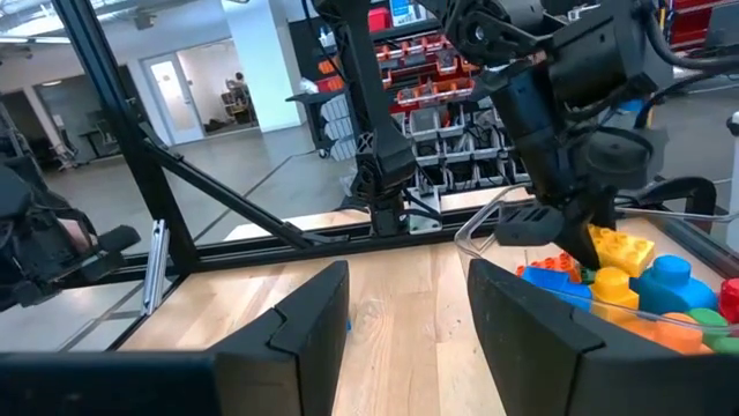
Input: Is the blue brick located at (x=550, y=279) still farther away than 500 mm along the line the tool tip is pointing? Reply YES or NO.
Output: NO.
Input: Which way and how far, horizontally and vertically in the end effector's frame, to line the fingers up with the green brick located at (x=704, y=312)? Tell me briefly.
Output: Go 258 mm right and 126 mm down.
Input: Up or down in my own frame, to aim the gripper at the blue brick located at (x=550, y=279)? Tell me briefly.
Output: The gripper should go down.
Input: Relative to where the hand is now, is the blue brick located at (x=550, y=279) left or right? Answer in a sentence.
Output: With respect to the fingers, the blue brick located at (x=550, y=279) is located on the right.
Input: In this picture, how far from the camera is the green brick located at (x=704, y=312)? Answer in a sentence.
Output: The distance from the camera to the green brick located at (x=704, y=312) is 296 mm.
